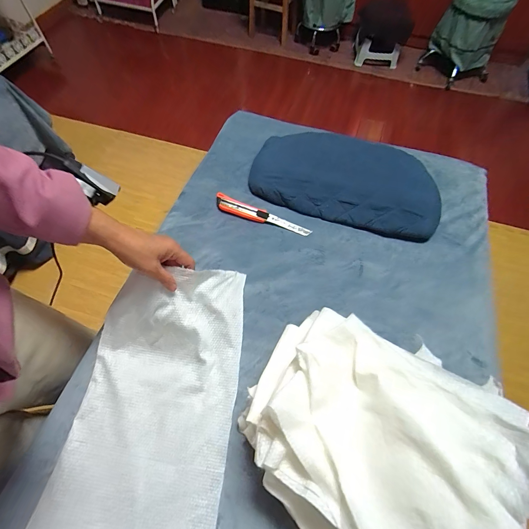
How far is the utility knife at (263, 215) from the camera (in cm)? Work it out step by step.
Edge pixels: (216, 200), (308, 236)
Physical size across the view ≈ 21.9 cm
Apparent size = sqrt((308 - 216)^2 + (236 - 200)^2) = 99 px
Focal length ≈ 290 px
Depth = focal length * physical size / apparent size = 290 * 21.9 / 99 = 64.2 cm
